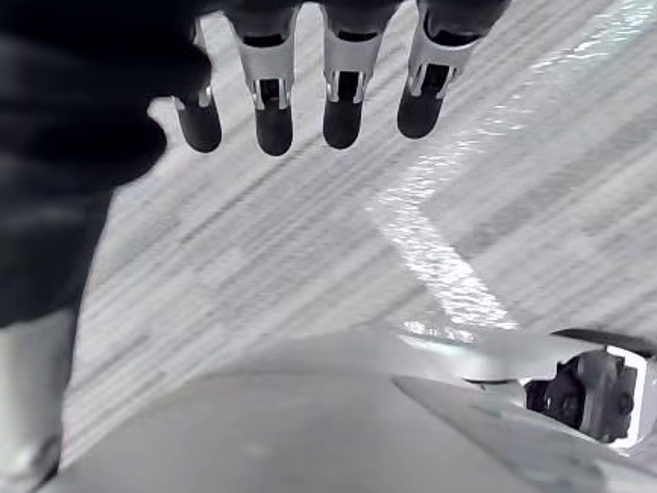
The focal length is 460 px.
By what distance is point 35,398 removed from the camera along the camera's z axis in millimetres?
73

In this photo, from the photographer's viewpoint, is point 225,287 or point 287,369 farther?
point 225,287

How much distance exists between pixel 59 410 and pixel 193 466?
47mm

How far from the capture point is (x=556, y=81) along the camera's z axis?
0.61 meters

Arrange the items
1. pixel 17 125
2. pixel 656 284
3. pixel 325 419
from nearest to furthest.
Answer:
pixel 17 125, pixel 325 419, pixel 656 284

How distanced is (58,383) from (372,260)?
0.55m

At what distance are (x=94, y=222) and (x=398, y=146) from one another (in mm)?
604

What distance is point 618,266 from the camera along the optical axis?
57.4cm

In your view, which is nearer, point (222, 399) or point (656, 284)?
point (222, 399)

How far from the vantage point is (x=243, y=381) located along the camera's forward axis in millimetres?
166

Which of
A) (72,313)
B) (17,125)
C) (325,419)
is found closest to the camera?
(17,125)

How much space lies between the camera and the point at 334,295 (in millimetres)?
620

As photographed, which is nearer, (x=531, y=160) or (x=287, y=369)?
(x=287, y=369)

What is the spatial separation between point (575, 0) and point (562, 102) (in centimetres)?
13.7

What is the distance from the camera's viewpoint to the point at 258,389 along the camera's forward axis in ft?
0.53

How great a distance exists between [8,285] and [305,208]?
59.2cm

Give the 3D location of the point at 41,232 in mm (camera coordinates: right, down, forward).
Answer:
(-39, -2, 57)

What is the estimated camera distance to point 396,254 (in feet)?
2.03

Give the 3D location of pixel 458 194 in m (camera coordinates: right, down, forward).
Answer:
(0.166, -0.067, 0.619)

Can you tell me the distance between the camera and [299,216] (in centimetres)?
64.7

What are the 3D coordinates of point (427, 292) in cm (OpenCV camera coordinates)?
(12.3, 5.8, 60.9)

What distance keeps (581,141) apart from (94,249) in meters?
0.64

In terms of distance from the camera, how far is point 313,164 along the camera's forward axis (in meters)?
0.66
